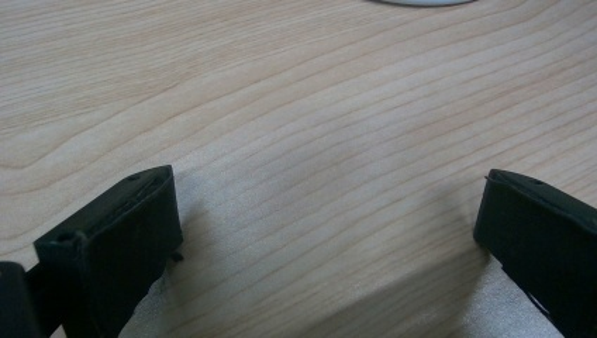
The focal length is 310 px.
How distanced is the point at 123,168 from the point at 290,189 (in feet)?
0.196

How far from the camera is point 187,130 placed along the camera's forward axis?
0.373 feet

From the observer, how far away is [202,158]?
0.109 meters

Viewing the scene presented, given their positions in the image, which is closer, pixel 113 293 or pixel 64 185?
pixel 113 293

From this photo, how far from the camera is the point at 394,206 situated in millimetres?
102

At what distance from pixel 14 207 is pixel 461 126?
160 mm

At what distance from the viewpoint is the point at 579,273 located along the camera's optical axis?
0.059m

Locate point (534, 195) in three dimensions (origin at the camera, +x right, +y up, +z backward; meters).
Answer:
(0.053, -0.006, -0.068)

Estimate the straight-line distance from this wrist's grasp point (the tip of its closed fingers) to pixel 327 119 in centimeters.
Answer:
2.7

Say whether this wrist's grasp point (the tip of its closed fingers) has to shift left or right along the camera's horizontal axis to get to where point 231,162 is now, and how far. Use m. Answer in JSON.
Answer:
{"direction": "left", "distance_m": 0.033}

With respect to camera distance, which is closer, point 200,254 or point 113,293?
point 113,293

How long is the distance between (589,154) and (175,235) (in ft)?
0.469

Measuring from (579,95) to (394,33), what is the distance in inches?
3.02

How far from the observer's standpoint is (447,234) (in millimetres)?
99

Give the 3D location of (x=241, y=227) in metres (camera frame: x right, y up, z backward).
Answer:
(-0.019, -0.019, -0.099)

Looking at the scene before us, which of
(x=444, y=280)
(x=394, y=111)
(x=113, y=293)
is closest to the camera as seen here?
(x=113, y=293)

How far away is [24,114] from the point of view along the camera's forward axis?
0.382 feet

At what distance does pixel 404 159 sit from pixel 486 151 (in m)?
0.031

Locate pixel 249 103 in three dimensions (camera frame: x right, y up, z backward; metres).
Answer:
(-0.019, 0.026, -0.119)

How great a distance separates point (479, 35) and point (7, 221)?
194 mm

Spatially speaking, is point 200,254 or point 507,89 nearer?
point 200,254

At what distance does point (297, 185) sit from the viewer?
0.345 feet

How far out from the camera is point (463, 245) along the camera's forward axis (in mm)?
97

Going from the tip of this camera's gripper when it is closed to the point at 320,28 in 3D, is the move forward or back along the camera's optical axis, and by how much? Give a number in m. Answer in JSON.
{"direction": "forward", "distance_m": 0.021}

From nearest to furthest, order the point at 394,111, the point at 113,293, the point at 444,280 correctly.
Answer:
1. the point at 113,293
2. the point at 444,280
3. the point at 394,111

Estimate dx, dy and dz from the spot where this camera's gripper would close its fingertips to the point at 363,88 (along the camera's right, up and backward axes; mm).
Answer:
(16, 40, -8)

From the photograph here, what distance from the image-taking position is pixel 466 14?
139 millimetres
